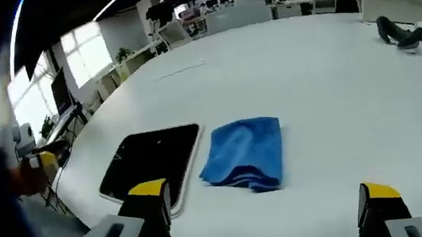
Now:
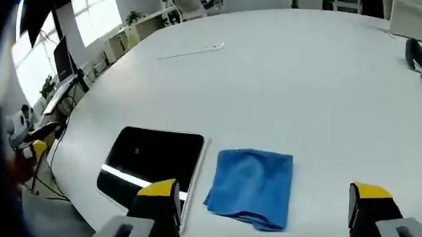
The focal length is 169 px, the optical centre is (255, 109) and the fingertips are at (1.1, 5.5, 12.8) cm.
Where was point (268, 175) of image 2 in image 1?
[258, 138]
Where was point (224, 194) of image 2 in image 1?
[218, 163]
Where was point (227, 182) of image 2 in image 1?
[221, 153]
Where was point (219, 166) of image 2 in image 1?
[212, 143]
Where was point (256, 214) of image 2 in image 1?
[250, 166]
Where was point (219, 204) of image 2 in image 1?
[214, 173]
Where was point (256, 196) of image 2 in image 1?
[249, 155]
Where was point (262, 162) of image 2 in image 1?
[251, 129]
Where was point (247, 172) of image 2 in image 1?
[238, 140]
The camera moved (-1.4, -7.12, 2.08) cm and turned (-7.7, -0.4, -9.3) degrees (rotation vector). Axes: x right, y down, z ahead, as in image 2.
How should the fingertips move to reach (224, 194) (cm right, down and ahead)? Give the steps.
Same point in image 1: (218, 163)
Lens distortion: too large to triangulate
Estimated depth: about 18.1 cm
Right of the camera: about -3.7 cm
Down from the camera: about 10.1 cm
Offset = (right, down, depth) - fingertips = (-3.7, 10.1, 18.1) - (1.1, 5.5, 12.8) = (-4.8, 4.6, 5.3) cm
Between the fingers? no
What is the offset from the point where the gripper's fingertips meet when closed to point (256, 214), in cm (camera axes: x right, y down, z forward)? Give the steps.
Same point in image 1: (250, 166)
Lens distortion: too large to triangulate
Estimated depth: about 15.2 cm
Right of the camera: about 0.1 cm
Down from the camera: about 11.0 cm
Offset = (right, down, depth) - fingertips = (0.1, 11.0, 15.2) - (1.1, 5.5, 12.8) = (-1.0, 5.5, 2.4) cm
Between the fingers? no
